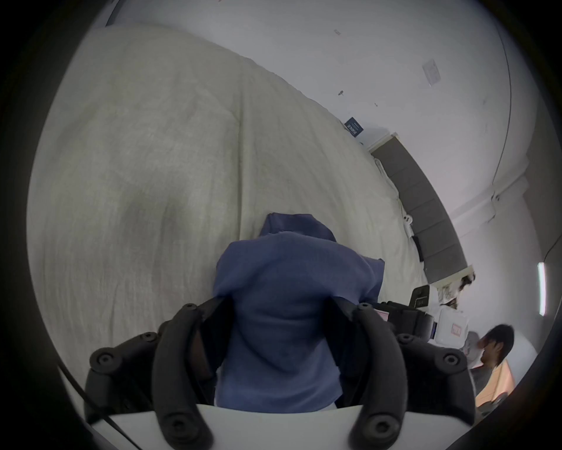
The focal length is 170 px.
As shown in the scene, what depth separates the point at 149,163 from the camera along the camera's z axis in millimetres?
103

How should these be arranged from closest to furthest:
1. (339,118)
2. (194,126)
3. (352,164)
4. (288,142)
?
(194,126)
(288,142)
(352,164)
(339,118)

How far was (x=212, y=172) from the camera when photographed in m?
0.143

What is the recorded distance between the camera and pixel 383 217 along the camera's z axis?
516 millimetres

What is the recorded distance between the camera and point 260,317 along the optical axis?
0.101m

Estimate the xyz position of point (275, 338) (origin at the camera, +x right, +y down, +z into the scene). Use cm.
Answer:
(-0.4, 7.6, 9.6)

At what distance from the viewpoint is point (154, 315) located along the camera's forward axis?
0.071m

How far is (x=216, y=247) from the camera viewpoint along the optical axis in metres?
0.118

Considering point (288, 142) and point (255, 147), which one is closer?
point (255, 147)

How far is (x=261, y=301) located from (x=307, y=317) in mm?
35

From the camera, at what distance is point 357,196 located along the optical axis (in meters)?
0.398

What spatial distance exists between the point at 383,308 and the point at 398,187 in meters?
1.142

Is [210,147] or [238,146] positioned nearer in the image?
[210,147]

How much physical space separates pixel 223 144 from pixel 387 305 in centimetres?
27.1

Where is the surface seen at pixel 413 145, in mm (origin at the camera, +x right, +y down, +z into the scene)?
(1354, -811, 1224)

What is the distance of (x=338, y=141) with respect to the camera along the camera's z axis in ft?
1.858

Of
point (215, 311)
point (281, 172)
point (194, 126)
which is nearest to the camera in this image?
point (215, 311)

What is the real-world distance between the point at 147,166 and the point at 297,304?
15.6cm

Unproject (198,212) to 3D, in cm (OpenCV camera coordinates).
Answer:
(-6.4, -0.9, 12.0)

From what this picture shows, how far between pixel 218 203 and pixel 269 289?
8.1 cm

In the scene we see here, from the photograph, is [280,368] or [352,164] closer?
[280,368]

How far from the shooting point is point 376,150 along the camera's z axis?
118.0cm

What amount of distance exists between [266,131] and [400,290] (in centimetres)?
50.8
